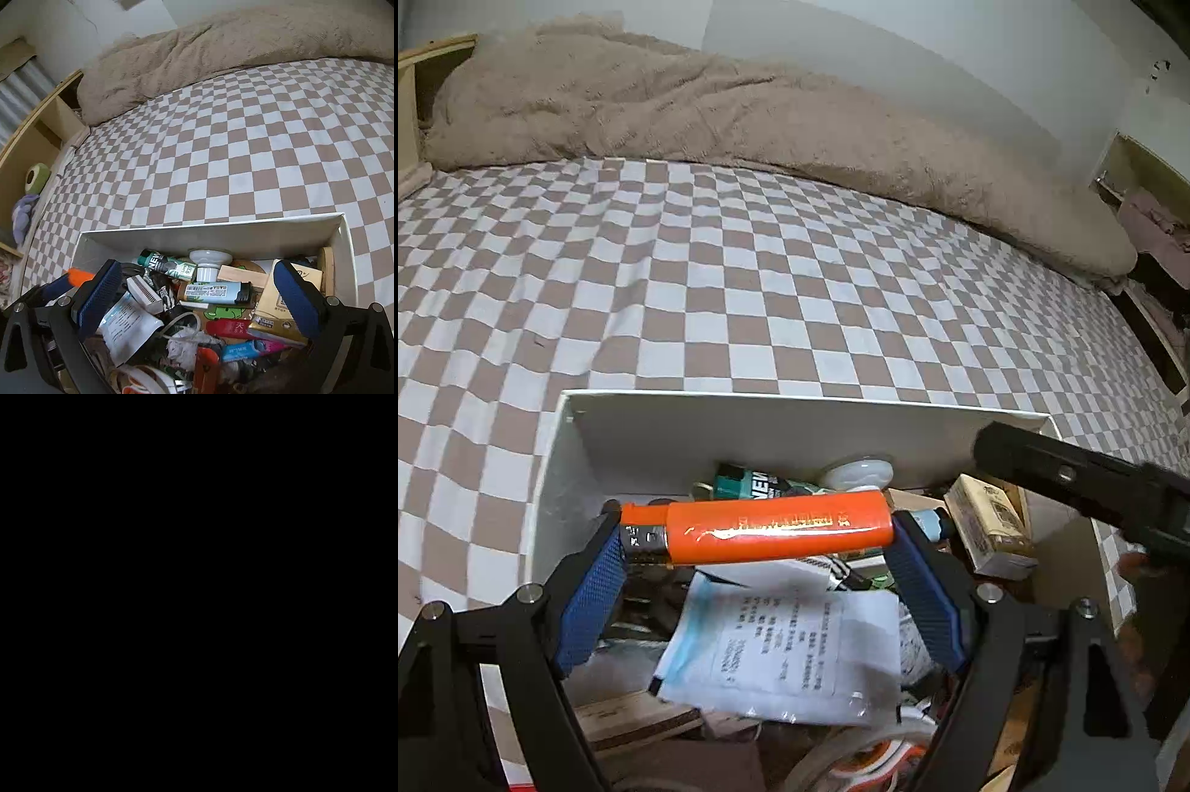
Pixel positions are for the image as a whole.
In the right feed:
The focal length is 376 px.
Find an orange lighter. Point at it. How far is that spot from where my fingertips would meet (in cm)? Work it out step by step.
Where the fingertips would meet: at (754, 515), depth ~ 13.1 cm
Orange lighter: at (777, 528), depth ~ 10.3 cm
Ahead = object depth - fingertip depth = 10.3 - 13.1 = -2.8 cm
Right of the fingertips ~ 0.6 cm
Down from the fingertips ~ -0.3 cm
Distance = sqrt(ahead**2 + right**2 + down**2) = sqrt((-2.8)**2 + 0.6**2 + (-0.3)**2) = 2.9 cm
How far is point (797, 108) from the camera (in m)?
0.542
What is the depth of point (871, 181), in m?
0.607
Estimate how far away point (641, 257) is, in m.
0.372
